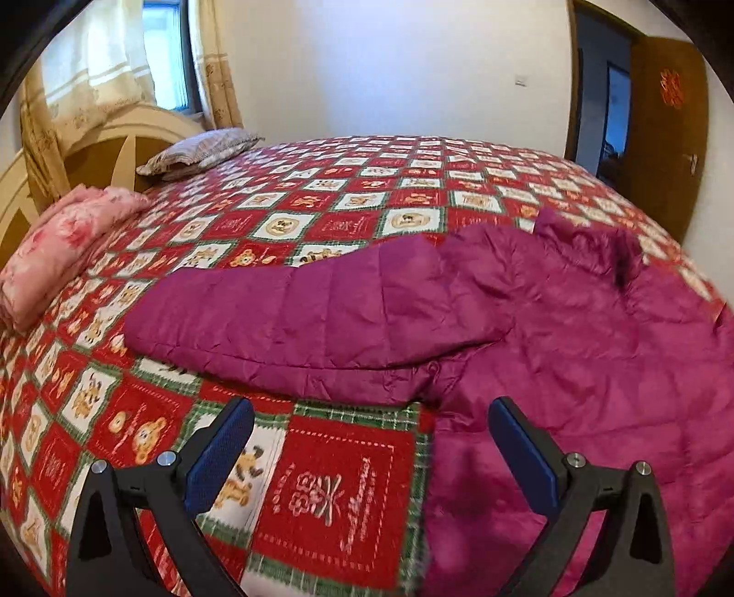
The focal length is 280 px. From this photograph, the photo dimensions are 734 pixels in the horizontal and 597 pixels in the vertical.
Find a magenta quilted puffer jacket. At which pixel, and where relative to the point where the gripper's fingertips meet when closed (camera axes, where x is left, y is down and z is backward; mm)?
[528, 312], offset (-121, -36, -61)

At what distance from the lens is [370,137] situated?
1014 mm

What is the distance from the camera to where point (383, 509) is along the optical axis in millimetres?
123

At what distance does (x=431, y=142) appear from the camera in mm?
868

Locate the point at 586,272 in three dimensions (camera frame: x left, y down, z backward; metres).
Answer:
(-0.239, -0.046, -0.241)

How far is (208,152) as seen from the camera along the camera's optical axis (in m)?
0.888

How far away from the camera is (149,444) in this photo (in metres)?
0.141

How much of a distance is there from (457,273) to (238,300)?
0.189m

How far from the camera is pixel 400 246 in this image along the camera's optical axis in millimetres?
233

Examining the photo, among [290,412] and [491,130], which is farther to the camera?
[491,130]

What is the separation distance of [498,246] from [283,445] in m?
0.237

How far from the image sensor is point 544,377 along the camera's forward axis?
151mm

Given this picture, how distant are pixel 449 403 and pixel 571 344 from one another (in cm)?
10.9

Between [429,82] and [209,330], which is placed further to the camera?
[429,82]

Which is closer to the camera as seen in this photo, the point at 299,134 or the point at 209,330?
the point at 209,330

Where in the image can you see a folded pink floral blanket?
[59, 248]

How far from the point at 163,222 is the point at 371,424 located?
2.057 feet

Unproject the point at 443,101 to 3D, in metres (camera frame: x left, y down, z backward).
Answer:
(-0.506, -1.451, -1.477)

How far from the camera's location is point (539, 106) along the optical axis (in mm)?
1323
